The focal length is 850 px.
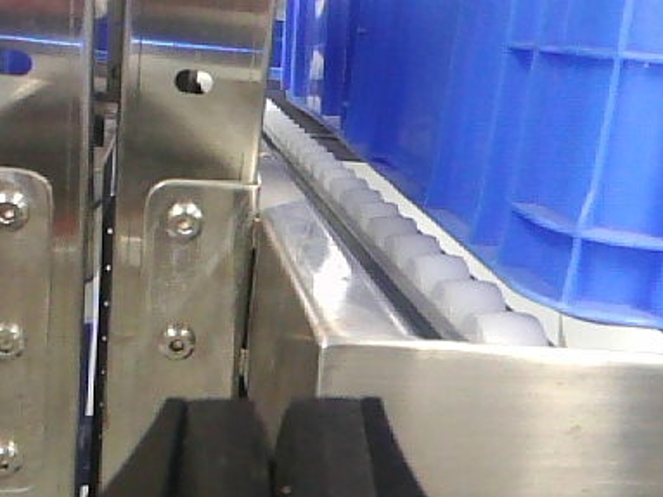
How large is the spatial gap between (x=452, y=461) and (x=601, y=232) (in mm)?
93

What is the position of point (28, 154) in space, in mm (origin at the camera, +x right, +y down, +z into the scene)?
(-92, -28, 253)

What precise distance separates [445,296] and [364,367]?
20.0cm

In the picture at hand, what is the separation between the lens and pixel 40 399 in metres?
0.292

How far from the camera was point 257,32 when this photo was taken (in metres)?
0.248

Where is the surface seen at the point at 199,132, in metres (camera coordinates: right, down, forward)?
(-0.040, -0.036, 0.259)

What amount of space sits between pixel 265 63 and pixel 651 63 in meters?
0.109

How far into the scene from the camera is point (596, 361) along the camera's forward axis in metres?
0.198

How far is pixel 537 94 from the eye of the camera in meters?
0.275

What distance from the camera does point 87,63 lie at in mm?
247

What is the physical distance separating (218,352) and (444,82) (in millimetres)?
184

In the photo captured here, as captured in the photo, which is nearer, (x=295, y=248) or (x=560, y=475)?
(x=560, y=475)

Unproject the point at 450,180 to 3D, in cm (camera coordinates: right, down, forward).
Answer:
(4.8, -2.8, 35.2)

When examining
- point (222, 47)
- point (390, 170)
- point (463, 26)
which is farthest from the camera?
point (390, 170)

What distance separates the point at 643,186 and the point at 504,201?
0.047 m

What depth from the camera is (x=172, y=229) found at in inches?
10.32

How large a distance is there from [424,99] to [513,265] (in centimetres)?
15.0

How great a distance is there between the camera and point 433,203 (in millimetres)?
378

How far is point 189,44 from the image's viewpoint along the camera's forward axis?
0.245m

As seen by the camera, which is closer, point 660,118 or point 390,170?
point 660,118

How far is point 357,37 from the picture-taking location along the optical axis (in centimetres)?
55.0

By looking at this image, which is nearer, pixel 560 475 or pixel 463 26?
pixel 560 475

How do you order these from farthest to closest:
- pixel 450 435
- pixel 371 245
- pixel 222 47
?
1. pixel 371 245
2. pixel 222 47
3. pixel 450 435
